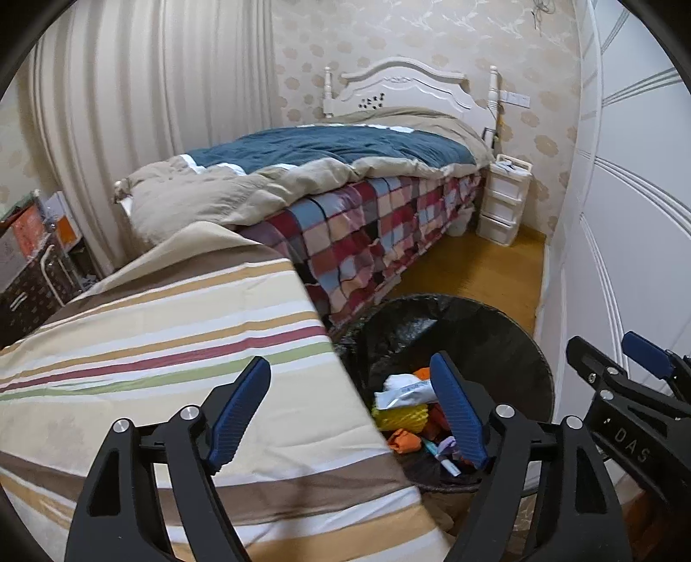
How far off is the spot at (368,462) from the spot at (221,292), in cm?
22 centimeters
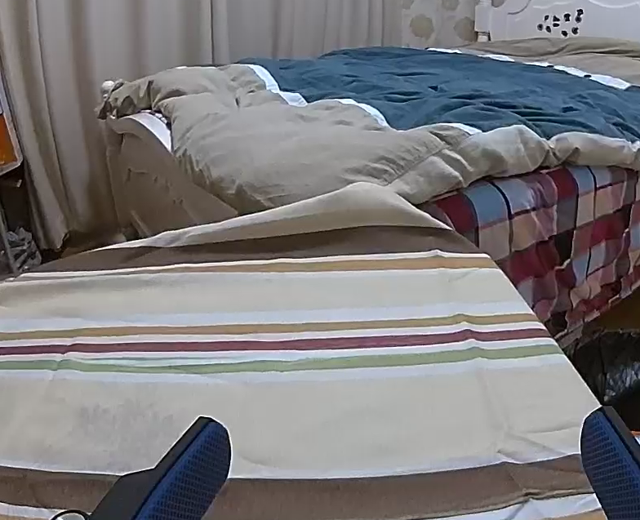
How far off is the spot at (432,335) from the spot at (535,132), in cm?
52 centimeters
